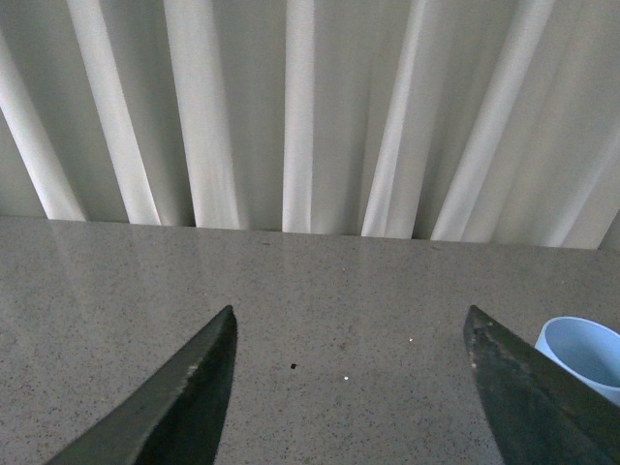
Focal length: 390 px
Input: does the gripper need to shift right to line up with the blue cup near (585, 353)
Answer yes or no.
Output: yes
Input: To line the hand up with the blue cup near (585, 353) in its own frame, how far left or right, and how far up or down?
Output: Shift 9.8 inches right and 7.9 inches down.
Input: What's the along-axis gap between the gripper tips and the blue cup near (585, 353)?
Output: 7.0 inches more.
